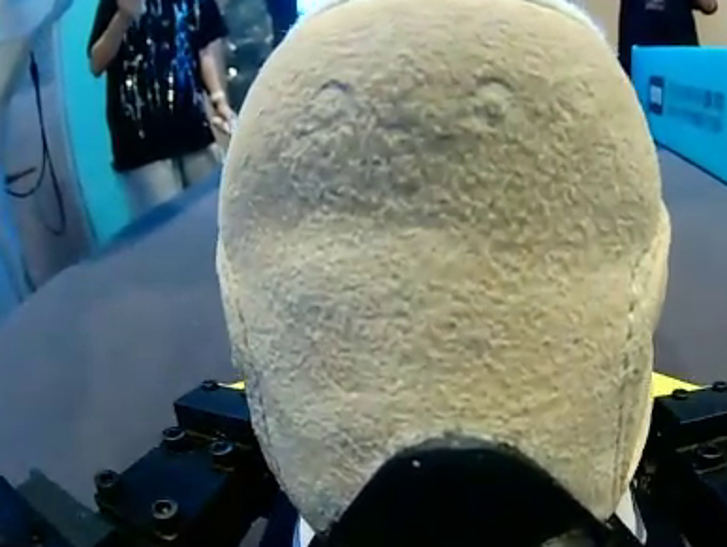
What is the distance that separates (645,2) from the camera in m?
1.036

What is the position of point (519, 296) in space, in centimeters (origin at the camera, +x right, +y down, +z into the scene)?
(2.0, 0.3, 4.9)

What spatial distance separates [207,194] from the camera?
453 mm

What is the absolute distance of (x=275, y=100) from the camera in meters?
0.055

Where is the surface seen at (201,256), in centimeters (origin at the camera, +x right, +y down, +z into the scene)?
(-12.7, -0.9, 29.2)

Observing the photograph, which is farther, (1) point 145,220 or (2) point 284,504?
(1) point 145,220

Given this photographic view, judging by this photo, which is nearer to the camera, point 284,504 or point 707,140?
point 284,504

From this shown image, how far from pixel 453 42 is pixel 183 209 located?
16.80 inches

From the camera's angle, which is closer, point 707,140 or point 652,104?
point 707,140

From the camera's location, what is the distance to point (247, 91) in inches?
91.82

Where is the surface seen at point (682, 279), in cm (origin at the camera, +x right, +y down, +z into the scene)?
(16.9, 0.9, 16.3)

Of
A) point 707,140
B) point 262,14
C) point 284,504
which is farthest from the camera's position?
point 262,14

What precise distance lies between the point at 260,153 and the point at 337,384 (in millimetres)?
36

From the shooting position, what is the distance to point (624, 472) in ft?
0.172

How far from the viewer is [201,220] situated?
0.366 metres

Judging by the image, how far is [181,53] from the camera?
42.61 inches

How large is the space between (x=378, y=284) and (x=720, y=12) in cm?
262.1

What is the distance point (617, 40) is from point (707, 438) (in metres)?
2.056

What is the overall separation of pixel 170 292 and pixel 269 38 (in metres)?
2.383

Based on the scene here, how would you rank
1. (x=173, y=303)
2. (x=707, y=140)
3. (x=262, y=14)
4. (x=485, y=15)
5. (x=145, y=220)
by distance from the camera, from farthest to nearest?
(x=262, y=14) > (x=145, y=220) > (x=707, y=140) > (x=173, y=303) > (x=485, y=15)

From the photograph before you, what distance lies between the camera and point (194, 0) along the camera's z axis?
1.077 metres

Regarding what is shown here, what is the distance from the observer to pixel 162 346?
7.68 inches
